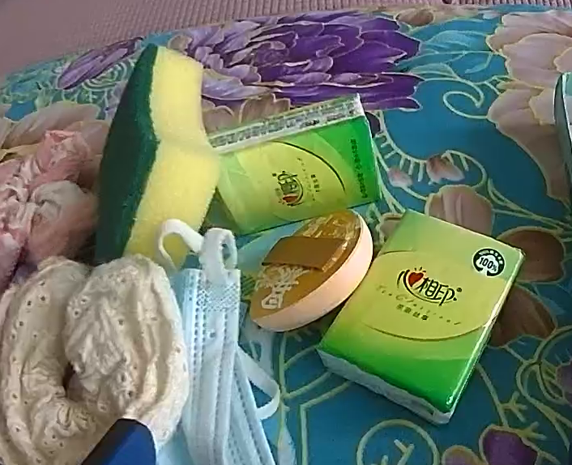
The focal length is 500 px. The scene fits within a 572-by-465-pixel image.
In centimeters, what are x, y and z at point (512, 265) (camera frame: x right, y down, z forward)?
(7.6, 1.0, 15.5)

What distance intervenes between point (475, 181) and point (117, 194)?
5.87 inches

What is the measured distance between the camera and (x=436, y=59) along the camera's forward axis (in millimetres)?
270

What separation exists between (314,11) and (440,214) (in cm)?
23.2

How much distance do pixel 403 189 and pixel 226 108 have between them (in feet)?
0.404

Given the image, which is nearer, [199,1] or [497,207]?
[497,207]

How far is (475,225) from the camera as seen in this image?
19.3 centimetres

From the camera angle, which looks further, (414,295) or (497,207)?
(497,207)

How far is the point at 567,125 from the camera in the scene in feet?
0.582

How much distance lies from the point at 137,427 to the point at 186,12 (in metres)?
0.392

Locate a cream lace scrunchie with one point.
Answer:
(81, 355)

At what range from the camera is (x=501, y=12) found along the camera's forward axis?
29.9cm

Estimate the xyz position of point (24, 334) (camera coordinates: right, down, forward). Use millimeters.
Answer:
(-86, 31, 144)

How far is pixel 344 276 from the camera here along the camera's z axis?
0.157 meters

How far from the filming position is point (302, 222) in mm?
216

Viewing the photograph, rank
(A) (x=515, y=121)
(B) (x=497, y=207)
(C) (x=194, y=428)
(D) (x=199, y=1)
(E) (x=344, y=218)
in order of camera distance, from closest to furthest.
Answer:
1. (C) (x=194, y=428)
2. (E) (x=344, y=218)
3. (B) (x=497, y=207)
4. (A) (x=515, y=121)
5. (D) (x=199, y=1)

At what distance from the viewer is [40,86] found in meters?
0.379

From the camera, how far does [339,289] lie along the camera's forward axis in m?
0.157
